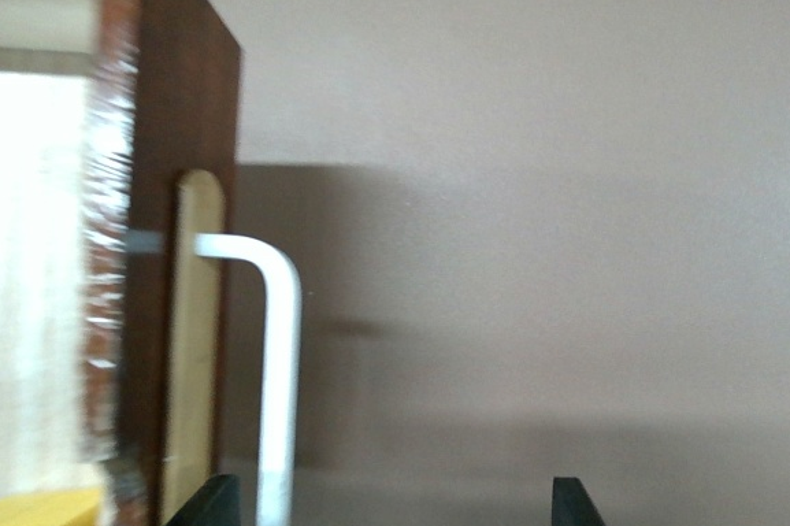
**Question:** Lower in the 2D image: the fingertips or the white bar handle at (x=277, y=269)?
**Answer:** the fingertips

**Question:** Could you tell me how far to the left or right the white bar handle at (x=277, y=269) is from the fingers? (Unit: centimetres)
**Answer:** left 3.8 centimetres

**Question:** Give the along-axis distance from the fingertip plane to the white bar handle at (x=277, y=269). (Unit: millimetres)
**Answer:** 7 millimetres

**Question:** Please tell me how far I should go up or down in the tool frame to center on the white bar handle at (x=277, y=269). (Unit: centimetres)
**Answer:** up 6.8 centimetres

